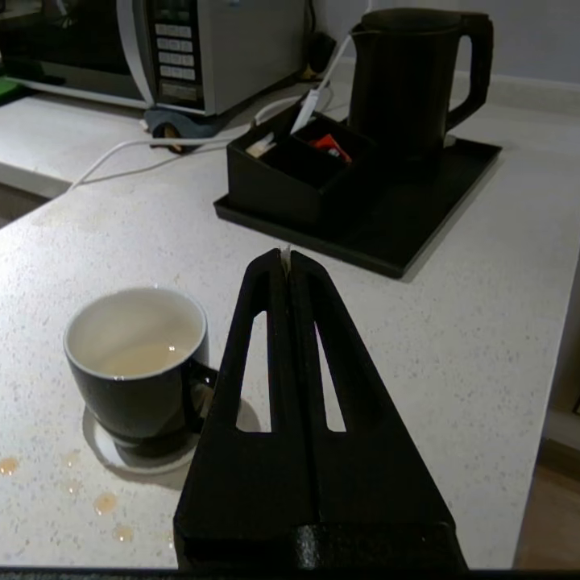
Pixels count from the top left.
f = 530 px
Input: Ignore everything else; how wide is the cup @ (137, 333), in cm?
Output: 8.2
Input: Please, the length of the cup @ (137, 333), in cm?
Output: 11.6
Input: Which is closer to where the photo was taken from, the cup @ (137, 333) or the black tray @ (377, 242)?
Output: cup
